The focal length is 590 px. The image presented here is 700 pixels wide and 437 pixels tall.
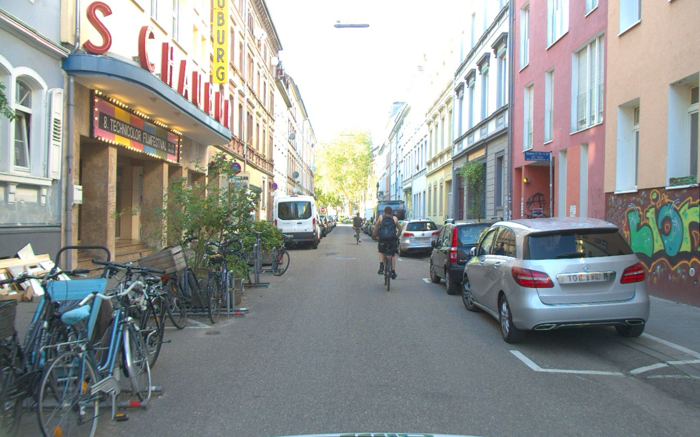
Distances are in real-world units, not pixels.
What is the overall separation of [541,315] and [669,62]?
21.3ft

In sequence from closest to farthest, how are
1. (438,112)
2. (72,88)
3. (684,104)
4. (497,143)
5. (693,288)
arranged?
(693,288)
(684,104)
(72,88)
(497,143)
(438,112)

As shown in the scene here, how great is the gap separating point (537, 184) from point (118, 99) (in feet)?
43.8

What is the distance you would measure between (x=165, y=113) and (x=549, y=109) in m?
11.3

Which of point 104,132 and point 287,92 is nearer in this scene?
point 104,132

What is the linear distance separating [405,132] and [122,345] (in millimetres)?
57639

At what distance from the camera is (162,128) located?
59.2 ft

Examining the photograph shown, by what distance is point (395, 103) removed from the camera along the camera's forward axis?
79.5 metres

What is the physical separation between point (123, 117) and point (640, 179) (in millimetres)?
12093

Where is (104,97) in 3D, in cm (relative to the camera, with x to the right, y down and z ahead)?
(-583, -261, 1368)

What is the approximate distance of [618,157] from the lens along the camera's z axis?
12800 millimetres

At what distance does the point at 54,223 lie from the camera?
11.7 m

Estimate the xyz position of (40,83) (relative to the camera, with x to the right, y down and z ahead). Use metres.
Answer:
(-5.94, -2.36, 11.09)

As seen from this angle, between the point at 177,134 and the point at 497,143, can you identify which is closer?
the point at 177,134

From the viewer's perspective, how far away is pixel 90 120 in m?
13.1

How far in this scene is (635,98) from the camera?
12116mm

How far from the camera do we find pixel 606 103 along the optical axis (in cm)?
1373

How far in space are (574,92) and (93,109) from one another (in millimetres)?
12081

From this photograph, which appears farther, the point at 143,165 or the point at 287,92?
the point at 287,92

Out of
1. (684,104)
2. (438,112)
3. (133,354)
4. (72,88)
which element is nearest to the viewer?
(133,354)

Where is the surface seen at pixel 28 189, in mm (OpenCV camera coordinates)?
(-5970, -445, 10735)

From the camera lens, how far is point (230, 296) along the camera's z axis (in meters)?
9.18

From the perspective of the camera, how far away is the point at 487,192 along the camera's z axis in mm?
25159
